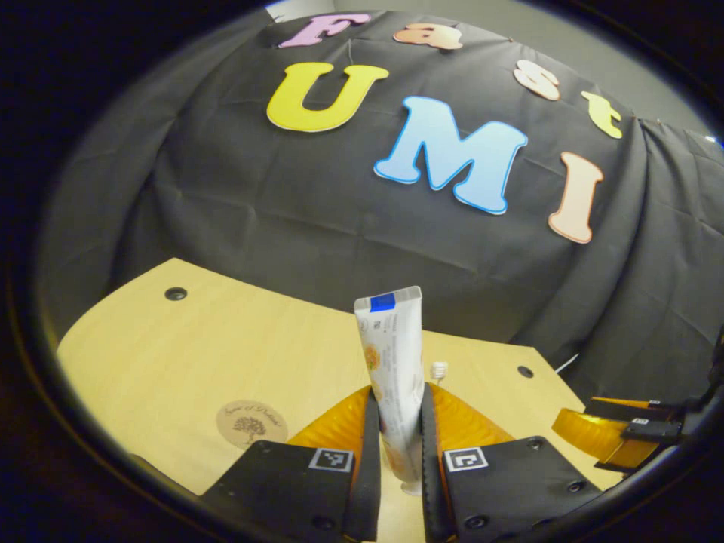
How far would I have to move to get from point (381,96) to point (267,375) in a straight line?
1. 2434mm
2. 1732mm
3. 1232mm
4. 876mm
4. 876mm
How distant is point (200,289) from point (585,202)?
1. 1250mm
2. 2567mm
1. 1250mm
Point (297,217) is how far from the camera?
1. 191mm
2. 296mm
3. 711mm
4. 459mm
3. 711mm
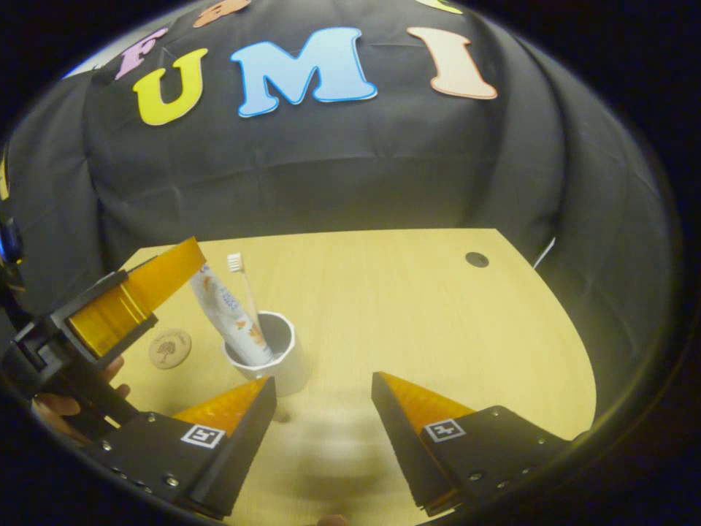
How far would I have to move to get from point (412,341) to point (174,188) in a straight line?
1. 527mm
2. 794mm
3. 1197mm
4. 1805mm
2. 794mm
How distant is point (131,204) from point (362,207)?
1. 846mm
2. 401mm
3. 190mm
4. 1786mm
1. 846mm
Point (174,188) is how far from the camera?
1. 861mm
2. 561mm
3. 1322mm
2. 561mm
